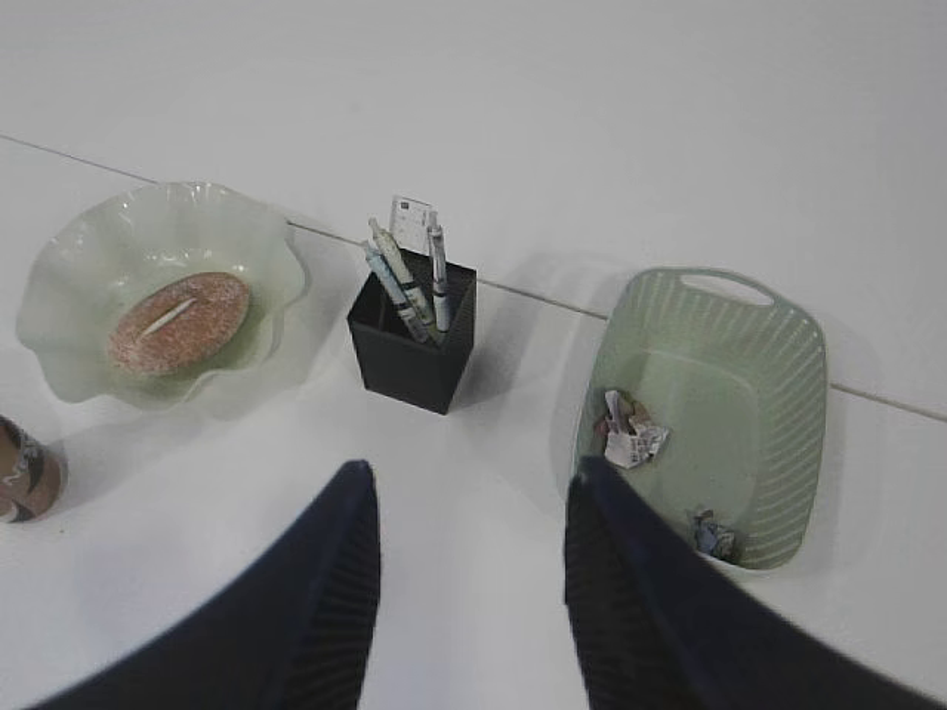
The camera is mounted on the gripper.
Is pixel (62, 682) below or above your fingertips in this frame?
below
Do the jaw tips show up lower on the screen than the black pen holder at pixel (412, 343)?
yes
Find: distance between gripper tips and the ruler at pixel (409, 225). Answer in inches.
16.4 in
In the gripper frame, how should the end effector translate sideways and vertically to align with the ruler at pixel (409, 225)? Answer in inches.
left 1.4 in; down 3.0 in
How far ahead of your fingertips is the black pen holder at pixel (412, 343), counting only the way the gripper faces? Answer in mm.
348 mm
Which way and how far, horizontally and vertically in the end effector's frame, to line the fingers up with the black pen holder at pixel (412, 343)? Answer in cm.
left 3.3 cm; down 14.3 cm
